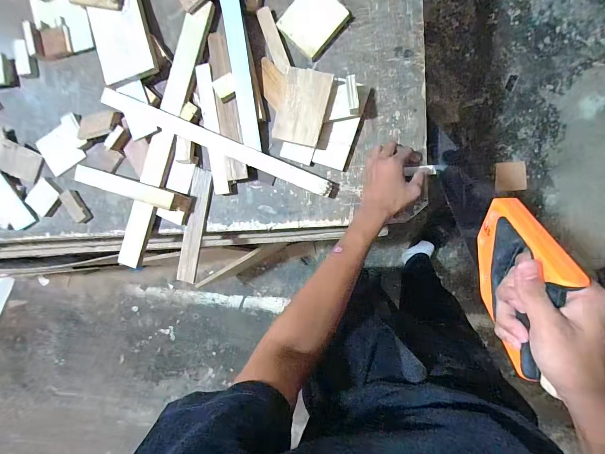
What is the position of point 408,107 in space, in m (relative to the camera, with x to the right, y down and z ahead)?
(0.192, -0.218, 0.538)

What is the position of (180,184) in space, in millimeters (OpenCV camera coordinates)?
(-242, -84, 584)

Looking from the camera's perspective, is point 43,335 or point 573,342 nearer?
point 573,342

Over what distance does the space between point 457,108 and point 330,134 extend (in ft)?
3.53

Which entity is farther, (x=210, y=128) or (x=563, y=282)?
(x=210, y=128)

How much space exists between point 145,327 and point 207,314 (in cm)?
37.0

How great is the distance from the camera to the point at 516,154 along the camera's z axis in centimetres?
131.4

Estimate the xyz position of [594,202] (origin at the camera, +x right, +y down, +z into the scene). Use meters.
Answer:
(1.316, -0.110, 1.331)

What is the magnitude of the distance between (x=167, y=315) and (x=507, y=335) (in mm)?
1621

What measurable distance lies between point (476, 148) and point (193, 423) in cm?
148.8

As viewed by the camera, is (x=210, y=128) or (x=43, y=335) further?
(x=43, y=335)

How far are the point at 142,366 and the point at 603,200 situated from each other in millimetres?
2427

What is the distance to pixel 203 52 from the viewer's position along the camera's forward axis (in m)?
0.56

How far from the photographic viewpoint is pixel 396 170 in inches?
19.01

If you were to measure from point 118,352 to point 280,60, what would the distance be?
1.80 m

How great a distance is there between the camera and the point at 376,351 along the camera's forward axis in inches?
15.05

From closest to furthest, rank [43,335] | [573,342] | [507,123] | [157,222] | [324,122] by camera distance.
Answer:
[573,342] < [324,122] < [157,222] < [507,123] < [43,335]

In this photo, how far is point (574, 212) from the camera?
4.421ft

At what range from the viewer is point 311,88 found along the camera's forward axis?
50.5 centimetres

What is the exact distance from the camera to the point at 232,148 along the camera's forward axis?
1.797 feet

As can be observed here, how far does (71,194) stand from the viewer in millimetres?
610

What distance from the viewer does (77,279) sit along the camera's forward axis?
1.61 meters

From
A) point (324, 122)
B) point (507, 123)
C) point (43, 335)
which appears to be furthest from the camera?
point (43, 335)
